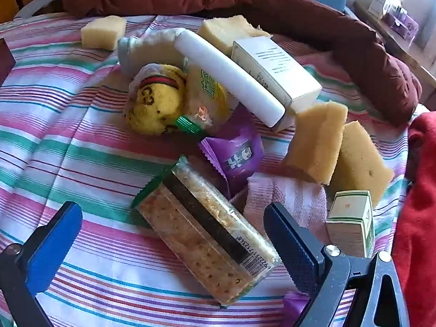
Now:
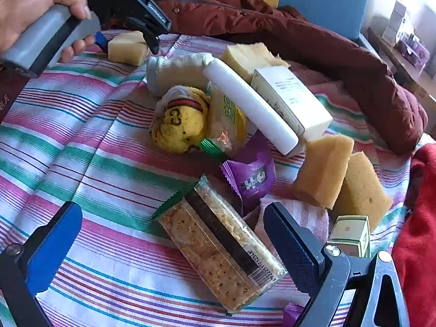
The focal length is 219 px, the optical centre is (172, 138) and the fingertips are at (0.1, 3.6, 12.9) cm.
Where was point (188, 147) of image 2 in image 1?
[164, 128]
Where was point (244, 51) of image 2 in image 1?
[221, 25]
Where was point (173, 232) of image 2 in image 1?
[154, 221]
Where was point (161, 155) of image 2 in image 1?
[137, 138]
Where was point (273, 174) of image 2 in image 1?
[260, 150]
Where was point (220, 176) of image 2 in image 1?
[200, 156]
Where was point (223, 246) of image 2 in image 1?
[209, 233]
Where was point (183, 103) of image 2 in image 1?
[155, 80]
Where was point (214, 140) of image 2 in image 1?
[192, 117]
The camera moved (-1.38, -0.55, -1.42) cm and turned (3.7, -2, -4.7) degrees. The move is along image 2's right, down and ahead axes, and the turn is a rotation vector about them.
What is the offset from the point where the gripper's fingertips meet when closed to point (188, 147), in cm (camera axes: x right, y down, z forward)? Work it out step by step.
Match in image 1: (164, 128)
Lens distortion: small
Without the rotation = (164, 128) rotated by (-3.7, 2, 4.7) degrees = (172, 142)
Parallax in x = 172 − 188 = -16 px
Pixels from centre = 172 − 172 = 0 px
Depth = (focal length × move right − pixels from centre × move ahead) ÷ parallax = (219 × (-1.38) − 0 × (-1.42)) ÷ (-16) = (-302.22 − 0) ÷ (-16) = -302.22 ÷ (-16) = 18.9 cm
Right of the camera = (x − centre x) × depth ÷ focal length = (188 − 172) × 18.9 ÷ 219 = 1.4 cm
Down from the camera = (y − centre y) × depth ÷ focal length = (147 − 138) × 18.9 ÷ 219 = 0.8 cm
From the fingertips = (right, down, depth) − fingertips = (1.4, 0.8, 18.9) − (0.1, 3.6, 12.9) = (1.3, -2.8, 6.0) cm
Between the fingers? no
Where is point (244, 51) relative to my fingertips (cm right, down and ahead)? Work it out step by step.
Match in image 1: (221, 25)
Lens distortion: too large to triangulate
Estimated depth ≈ 26.5 cm
Right of the camera ≈ 9.6 cm
Down from the camera ≈ -11.6 cm
From the fingertips = (right, down, depth) − fingertips = (9.6, -11.6, 26.5) − (0.1, 3.6, 12.9) = (9.5, -15.2, 13.6) cm
Between the fingers? no
